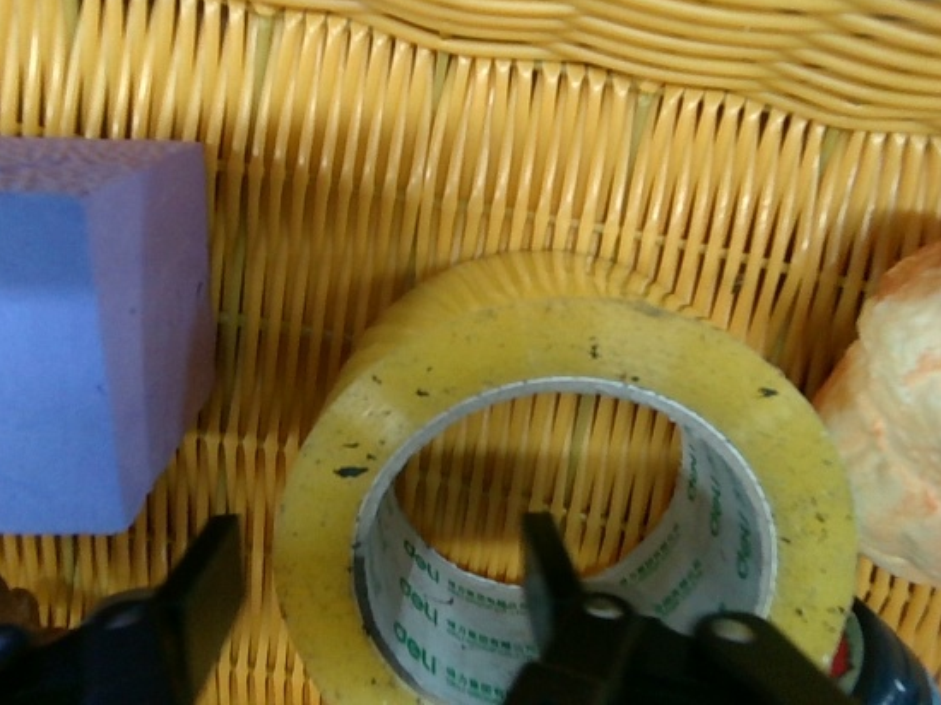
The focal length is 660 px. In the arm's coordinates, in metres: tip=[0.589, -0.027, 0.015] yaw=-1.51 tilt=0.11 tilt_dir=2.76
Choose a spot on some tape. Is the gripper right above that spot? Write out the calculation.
Tape: at (390, 623)
Where the gripper would land: (382, 538)
Gap right in the image ≈ 0.005 m
Gap up in the image ≈ -0.004 m
Image right, in the arm's axes = (cos(yaw), sin(yaw)) = (cos(-1.51), sin(-1.51)) = (0.061, -0.998)
Image up, in the arm's axes = (-sin(yaw), cos(yaw)) = (0.998, 0.061)
Move = gap right * image right + gap up * image up = 0.005 * (0.061, -0.998) + (-0.004) * (0.998, 0.061) = (-0.004, -0.005) m
New position = tip + move = (0.589, -0.027) + (-0.004, -0.005) = (0.585, -0.032) m
Length of the move = sqrt((-0.004)^2 + (-0.005)^2) = 0.006 m
Lined up (within 0.02 m)? 0.006 < 0.02, so yes
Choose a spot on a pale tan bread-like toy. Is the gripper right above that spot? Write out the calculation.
Pale tan bread-like toy: at (892, 404)
Where the gripper would land: (382, 538)
Gap right in the image ≈ 0.106 m
Gap up in the image ≈ 0.044 m
Image right, in the arm's axes = (cos(yaw), sin(yaw)) = (cos(-1.51), sin(-1.51)) = (0.061, -0.998)
Image up, in the arm's axes = (-sin(yaw), cos(yaw)) = (0.998, 0.061)
Move = gap right * image right + gap up * image up = 0.106 * (0.061, -0.998) + 0.044 * (0.998, 0.061) = (0.050, -0.103) m
New position = tip + move = (0.589, -0.027) + (0.050, -0.103) = (0.639, -0.130) m
Length of the move = sqrt(0.050^2 + (-0.103)^2) = 0.114 m
Lined up (within 0.02 m)? 0.114 >= 0.02, so no
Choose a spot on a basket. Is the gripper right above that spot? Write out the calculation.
Basket: at (698, 84)
Where the gripper would land: (382, 538)
Gap right in the image ≈ 0.072 m
Gap up in the image ≈ 0.108 m
Image right, in the arm's axes = (cos(yaw), sin(yaw)) = (cos(-1.51), sin(-1.51)) = (0.061, -0.998)
Image up, in the arm's axes = (-sin(yaw), cos(yaw)) = (0.998, 0.061)
Move = gap right * image right + gap up * image up = 0.072 * (0.061, -0.998) + 0.108 * (0.998, 0.061) = (0.112, -0.065) m
New position = tip + move = (0.589, -0.027) + (0.112, -0.065) = (0.701, -0.092) m
Length of the move = sqrt(0.112^2 + (-0.065)^2) = 0.129 m
Lined up (within 0.02 m)? 0.129 >= 0.02, so no
